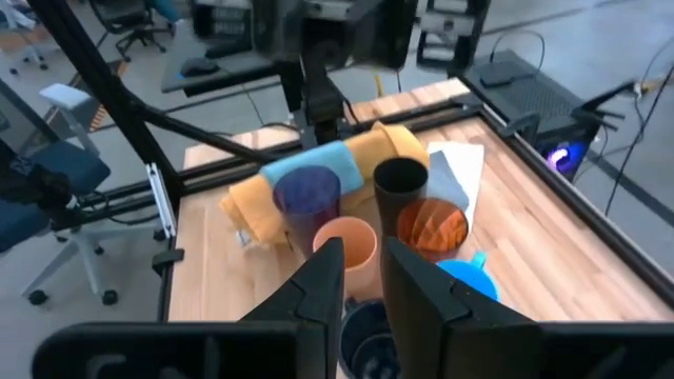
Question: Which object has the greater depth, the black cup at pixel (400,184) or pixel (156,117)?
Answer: Pixel (156,117)

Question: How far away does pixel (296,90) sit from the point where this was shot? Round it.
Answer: About 4 feet

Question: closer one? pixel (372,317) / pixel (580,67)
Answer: Pixel (372,317)

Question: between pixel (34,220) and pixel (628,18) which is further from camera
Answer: Pixel (628,18)

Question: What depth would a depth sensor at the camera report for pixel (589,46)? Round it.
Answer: About 9 feet

